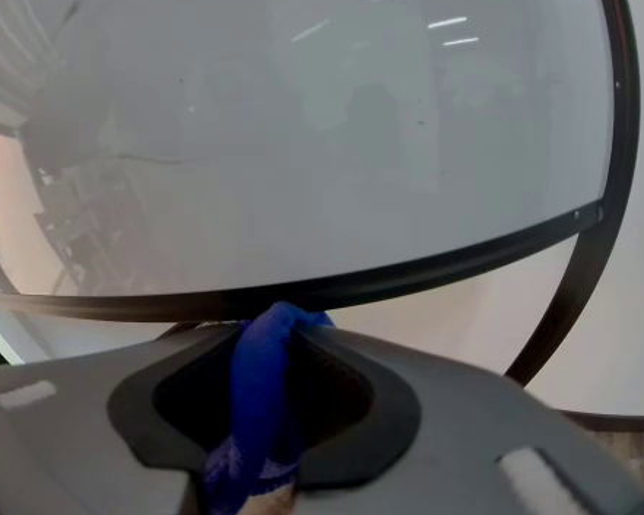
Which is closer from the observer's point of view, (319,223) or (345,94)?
(345,94)

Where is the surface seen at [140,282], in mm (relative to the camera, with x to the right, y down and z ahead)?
(-94, 18, 94)

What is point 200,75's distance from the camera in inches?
1.90

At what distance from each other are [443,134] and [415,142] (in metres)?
0.01

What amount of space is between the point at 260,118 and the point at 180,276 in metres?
0.09

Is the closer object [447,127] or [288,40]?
[288,40]

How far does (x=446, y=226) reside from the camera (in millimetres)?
98

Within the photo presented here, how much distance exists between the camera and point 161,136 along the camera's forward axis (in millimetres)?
56

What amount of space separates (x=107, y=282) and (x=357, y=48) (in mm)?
156

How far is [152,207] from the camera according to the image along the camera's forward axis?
0.229ft

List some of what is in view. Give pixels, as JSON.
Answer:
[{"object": "cloth", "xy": [267, 404]}]

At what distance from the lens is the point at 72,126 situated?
4.2 centimetres

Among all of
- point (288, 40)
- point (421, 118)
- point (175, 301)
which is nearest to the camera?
point (288, 40)

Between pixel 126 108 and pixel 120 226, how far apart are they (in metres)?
0.05

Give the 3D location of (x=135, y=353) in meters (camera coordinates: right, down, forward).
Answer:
(-0.062, 0.038, 0.059)

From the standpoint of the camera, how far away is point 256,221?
81mm

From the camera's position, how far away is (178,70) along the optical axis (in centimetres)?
4.5

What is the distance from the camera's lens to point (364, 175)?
79mm
